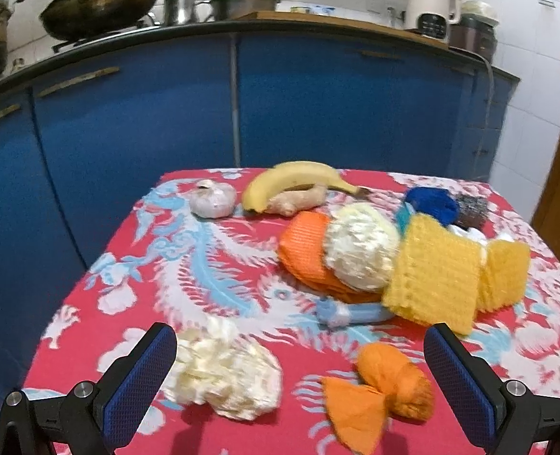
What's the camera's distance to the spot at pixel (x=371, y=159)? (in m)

Roughly 0.757 meters.

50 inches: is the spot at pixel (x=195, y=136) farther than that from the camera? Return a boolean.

False

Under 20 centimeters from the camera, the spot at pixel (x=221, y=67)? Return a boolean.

False

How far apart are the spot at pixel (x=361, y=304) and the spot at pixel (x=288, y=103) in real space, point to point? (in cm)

About 48.0 centimeters apart.

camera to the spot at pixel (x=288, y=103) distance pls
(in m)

Close to 0.573 meters.

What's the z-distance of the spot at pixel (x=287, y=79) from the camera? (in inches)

Roughly 21.3 inches.

